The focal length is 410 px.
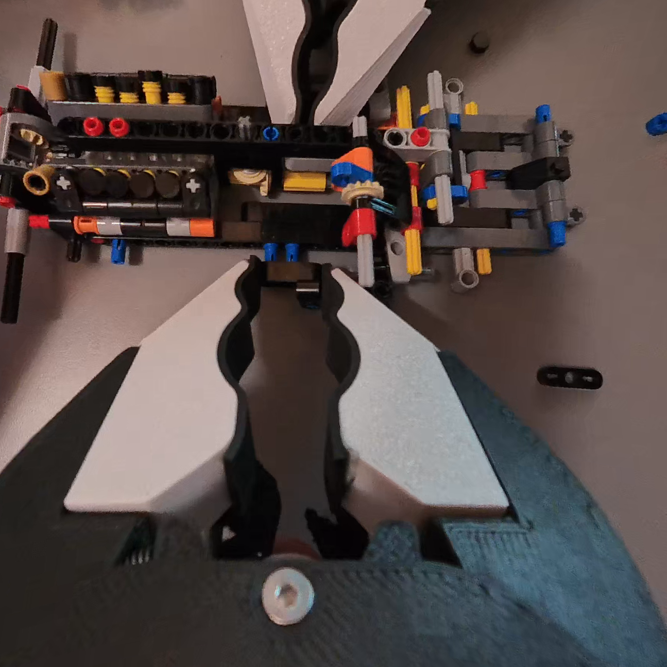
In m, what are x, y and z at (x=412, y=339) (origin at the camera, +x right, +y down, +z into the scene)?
(0.018, 0.001, 0.100)

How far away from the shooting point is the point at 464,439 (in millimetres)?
77

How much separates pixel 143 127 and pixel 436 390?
122 mm

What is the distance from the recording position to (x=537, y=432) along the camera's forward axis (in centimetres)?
17.1

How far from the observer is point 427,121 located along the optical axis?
0.471ft

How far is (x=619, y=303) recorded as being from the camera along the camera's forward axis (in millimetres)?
180

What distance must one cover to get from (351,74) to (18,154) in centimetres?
11.4

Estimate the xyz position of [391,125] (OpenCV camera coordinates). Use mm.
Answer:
(21, -80, 156)

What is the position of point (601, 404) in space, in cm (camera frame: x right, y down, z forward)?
(10.2, 2.6, 17.6)

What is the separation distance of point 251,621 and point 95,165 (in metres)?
0.13

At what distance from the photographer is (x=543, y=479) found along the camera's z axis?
0.07m

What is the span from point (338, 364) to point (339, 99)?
3.50 inches

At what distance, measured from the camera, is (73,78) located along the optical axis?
0.12m

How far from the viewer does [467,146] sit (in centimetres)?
16.2

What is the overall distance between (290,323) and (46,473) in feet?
0.34

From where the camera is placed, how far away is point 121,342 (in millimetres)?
149

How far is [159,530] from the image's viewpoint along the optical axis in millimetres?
61
